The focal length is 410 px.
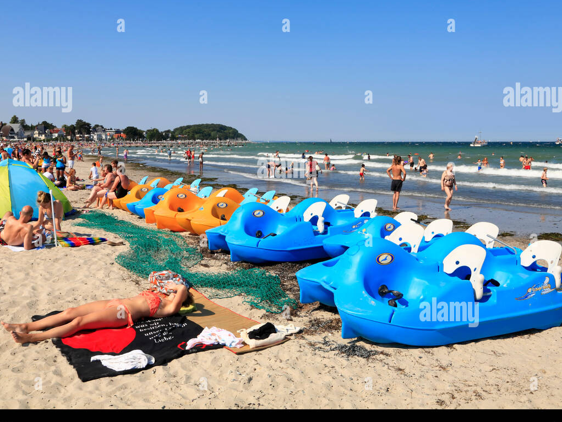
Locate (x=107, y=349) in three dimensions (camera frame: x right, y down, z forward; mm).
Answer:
(-1737, 1374, 4143)

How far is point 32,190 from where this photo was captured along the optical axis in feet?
30.7

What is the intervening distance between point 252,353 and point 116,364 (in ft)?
4.32

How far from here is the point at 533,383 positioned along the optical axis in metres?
3.81

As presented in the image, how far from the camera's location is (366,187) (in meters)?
21.5

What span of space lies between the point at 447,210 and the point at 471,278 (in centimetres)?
950

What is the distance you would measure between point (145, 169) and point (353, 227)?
29.8 meters

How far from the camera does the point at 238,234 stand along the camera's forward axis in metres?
6.99

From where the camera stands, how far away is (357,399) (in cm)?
355

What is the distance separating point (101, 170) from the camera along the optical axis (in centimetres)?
1917

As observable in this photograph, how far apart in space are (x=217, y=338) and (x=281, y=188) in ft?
52.8

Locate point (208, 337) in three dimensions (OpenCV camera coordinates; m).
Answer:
(-0.78, 1.36, 4.46)

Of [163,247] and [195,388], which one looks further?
[163,247]

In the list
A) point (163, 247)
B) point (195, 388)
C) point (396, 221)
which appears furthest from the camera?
point (163, 247)

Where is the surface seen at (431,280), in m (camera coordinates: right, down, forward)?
(1.62, 0.75, 4.38)

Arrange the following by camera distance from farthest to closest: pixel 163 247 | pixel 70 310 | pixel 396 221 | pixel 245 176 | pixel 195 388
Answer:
1. pixel 245 176
2. pixel 163 247
3. pixel 396 221
4. pixel 70 310
5. pixel 195 388

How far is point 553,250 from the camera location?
16.0 ft

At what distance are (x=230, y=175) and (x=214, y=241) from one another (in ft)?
72.5

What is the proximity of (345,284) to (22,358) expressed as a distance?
3267 mm

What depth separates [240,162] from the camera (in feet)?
152

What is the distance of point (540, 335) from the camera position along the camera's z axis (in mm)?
4741

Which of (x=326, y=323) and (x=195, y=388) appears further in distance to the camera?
(x=326, y=323)

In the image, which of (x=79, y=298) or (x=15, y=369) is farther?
(x=79, y=298)
